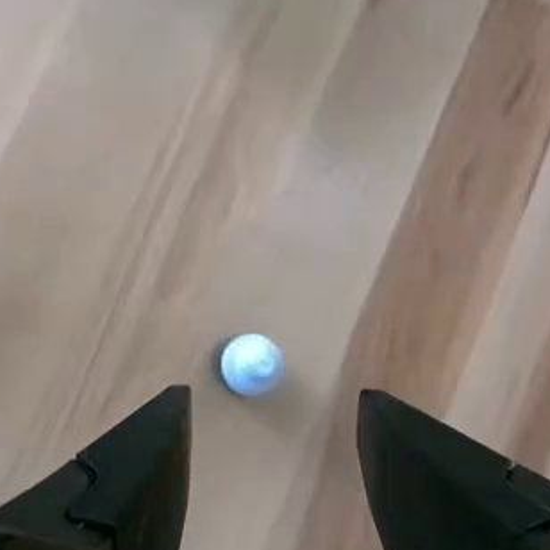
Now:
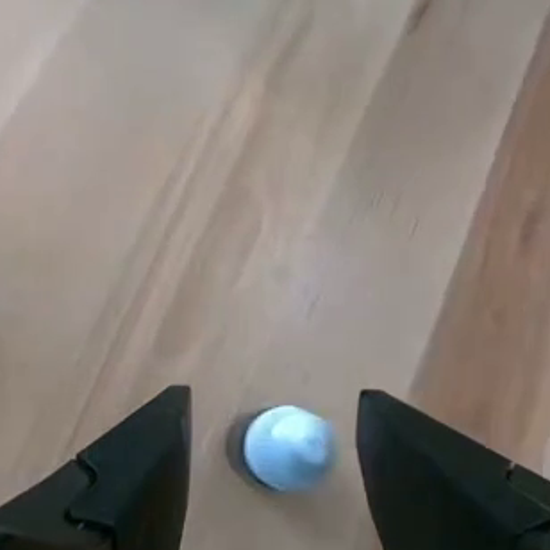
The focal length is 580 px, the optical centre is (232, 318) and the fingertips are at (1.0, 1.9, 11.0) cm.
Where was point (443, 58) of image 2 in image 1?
[398, 28]
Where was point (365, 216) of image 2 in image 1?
[324, 178]
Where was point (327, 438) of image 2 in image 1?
[282, 357]
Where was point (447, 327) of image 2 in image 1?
[389, 271]
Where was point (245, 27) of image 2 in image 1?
[222, 12]
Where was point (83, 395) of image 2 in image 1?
[98, 333]
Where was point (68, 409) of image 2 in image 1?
[88, 344]
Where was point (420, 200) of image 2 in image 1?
[372, 161]
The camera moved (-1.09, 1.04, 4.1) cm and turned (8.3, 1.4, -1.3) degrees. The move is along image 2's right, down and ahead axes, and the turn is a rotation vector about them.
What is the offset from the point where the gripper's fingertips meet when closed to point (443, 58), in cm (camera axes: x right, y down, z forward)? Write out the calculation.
In image 1: (398, 28)
Lens distortion: small
Corrected for the turn = (398, 28) rotated by (-8.3, -1.4, 1.3) degrees = (379, 131)
Shift in y = 131 - 58 = 73 px
Pixels from centre = 131 - 318 = -187 px
Depth = (focal length * move down - pixels from centre * move ahead) / shift = (580 * 1.04 - (-187) * 4.1) / 73 = (603.2 - (-766.7)) / 73 = 1369.9 / 73 = 18.8 cm
Right of the camera = (x - centre x) * depth / focal length = (443 - 232) * 18.8 / 580 = 6.8 cm
Down from the camera = (y - centre y) * depth / focal length = (58 - 318) * 18.8 / 580 = -8.4 cm
From the fingertips = (right, down, depth) - fingertips = (6.8, -8.4, 18.8) - (1.0, 1.9, 11.0) = (5.8, -10.3, 7.8) cm
Between the fingers? no
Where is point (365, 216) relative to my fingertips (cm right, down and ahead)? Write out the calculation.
In image 1: (324, 178)
Lens distortion: small
Corrected for the turn = (324, 178) rotated by (-8.3, -1.4, 1.3) degrees = (310, 267)
Shift in x = 310 - 365 = -55 px
Pixels from centre = 310 - 232 = 78 px
Depth = (focal length * move right - pixels from centre * move ahead) / shift = (580 * (-1.09) - 78 * 4.1) / (-55) = (-632.2 - 319.8) / (-55) = -952 / (-55) = 17.3 cm
Right of the camera = (x - centre x) * depth / focal length = (365 - 232) * 17.3 / 580 = 4.0 cm
Down from the camera = (y - centre y) * depth / focal length = (216 - 318) * 17.3 / 580 = -3.0 cm
From the fingertips = (right, down, depth) - fingertips = (4.0, -3.0, 17.3) - (1.0, 1.9, 11.0) = (3.0, -4.9, 6.3) cm
Between the fingers? no
